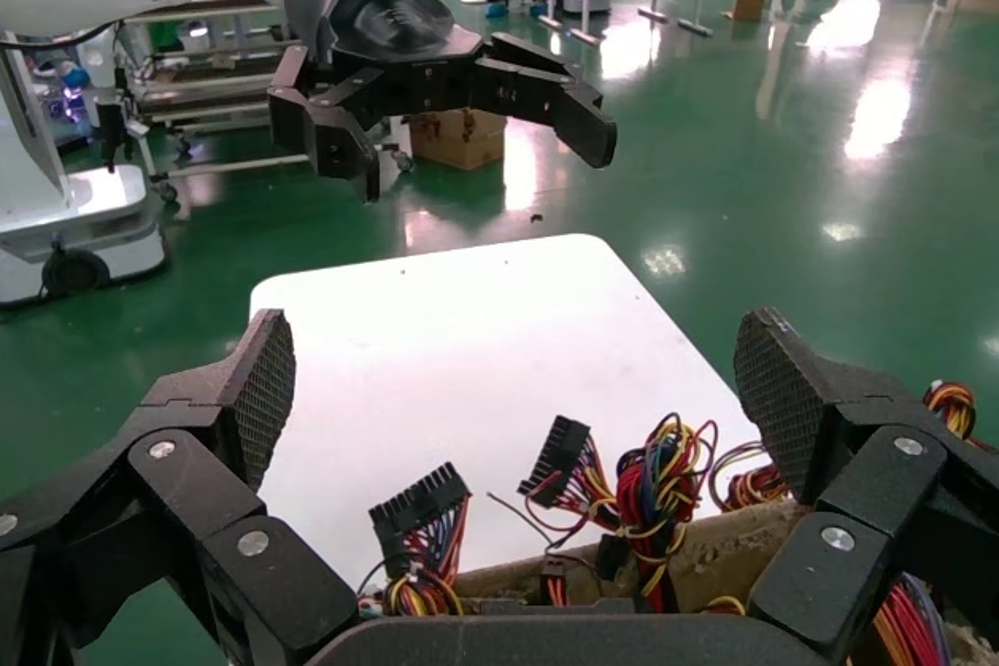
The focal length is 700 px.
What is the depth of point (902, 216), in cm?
268.5
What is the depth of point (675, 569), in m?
0.35
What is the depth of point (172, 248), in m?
2.59
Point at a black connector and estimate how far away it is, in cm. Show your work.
Location: (567, 436)
Edge pixels: (534, 502), (577, 422)
Size in pixels = √((577 − 534)² + (502 − 422)²) = 91 px
Actual size ≈ 5.0 cm
Depth = focal length × actual size ÷ size in pixels = 700 × 5.0 ÷ 91 = 38.5 cm
